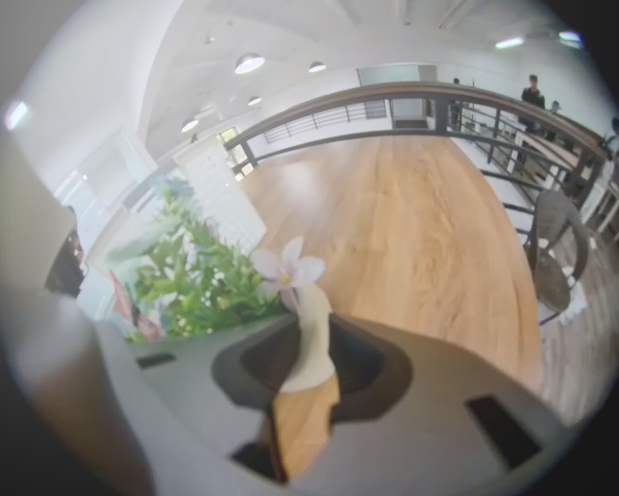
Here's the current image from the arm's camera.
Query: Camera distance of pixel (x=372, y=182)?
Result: 321 mm.
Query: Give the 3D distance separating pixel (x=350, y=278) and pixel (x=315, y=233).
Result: 112 mm.
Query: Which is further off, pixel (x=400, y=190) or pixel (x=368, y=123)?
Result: Pixel (x=368, y=123).
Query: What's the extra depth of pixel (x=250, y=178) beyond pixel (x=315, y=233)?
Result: 393 mm.
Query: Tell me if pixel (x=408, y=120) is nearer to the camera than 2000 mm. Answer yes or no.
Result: No.
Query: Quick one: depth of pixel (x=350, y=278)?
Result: 196 mm.
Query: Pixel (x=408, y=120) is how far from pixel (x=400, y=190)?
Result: 5573 mm.
